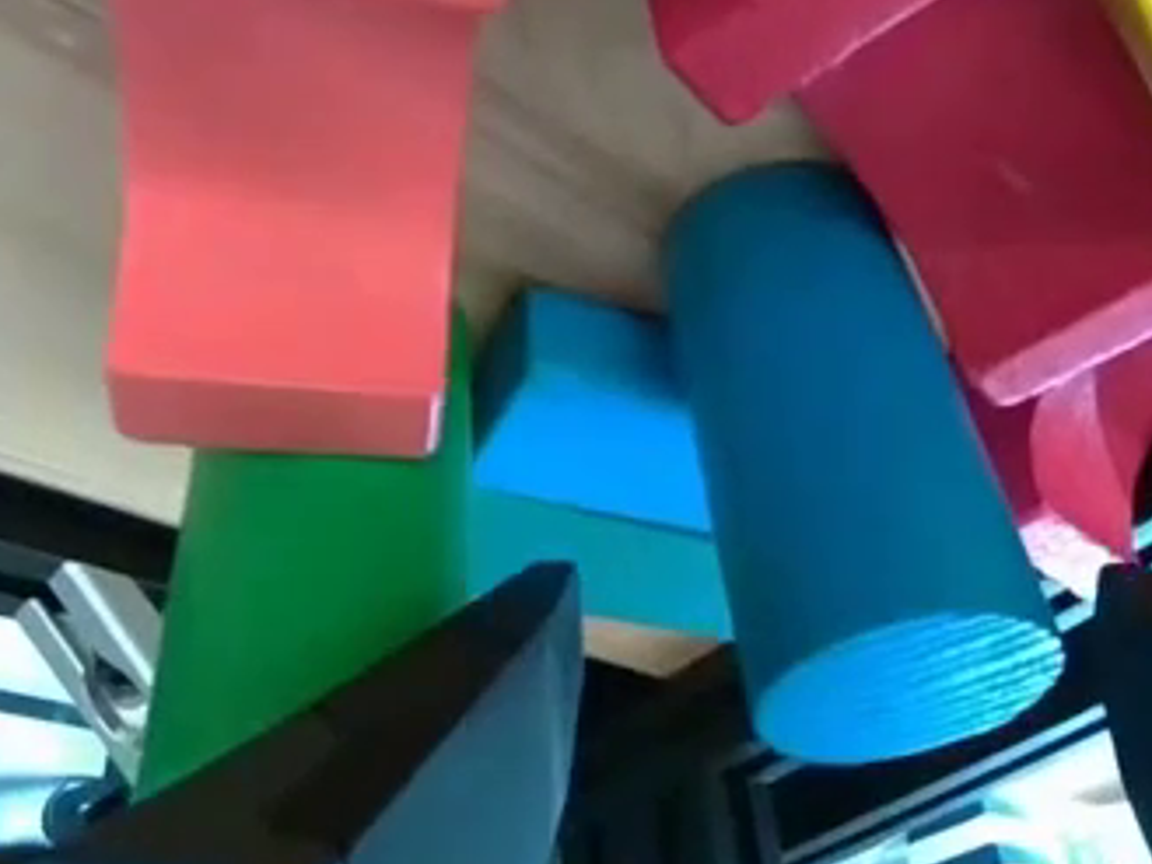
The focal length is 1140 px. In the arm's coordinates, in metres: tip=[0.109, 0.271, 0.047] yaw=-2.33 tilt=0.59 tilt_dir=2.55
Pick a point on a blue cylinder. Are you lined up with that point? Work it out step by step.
Blue cylinder: at (856, 473)
Going straight down, the gripper lands at: (854, 610)
Gap right in the picture ≈ 0.000 m
Gap up in the picture ≈ 0.011 m
Picture right, in the arm's axes = (cos(yaw), sin(yaw)) = (cos(-2.33), sin(-2.33)) = (-0.688, -0.725)
Picture up, in the arm's axes = (-sin(yaw), cos(yaw)) = (0.725, -0.688)
Move = gap right × picture right + gap up × picture up = 0.000 × (-0.688, -0.725) + 0.011 × (0.725, -0.688) = (0.008, -0.008) m
New position = tip + move = (0.109, 0.271) + (0.008, -0.008) = (0.117, 0.263) m
Length of the move = √(0.008² + (-0.008)²) = 0.011 m
Lined up (within 0.02 m)? 0.011 < 0.02, so yes
